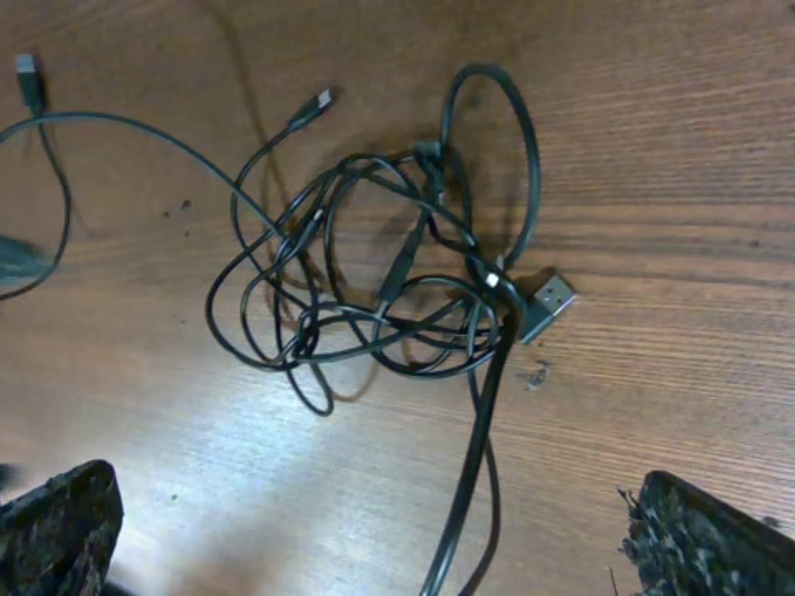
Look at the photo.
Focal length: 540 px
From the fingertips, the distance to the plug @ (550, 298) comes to 15cm.
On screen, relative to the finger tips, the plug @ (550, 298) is higher.
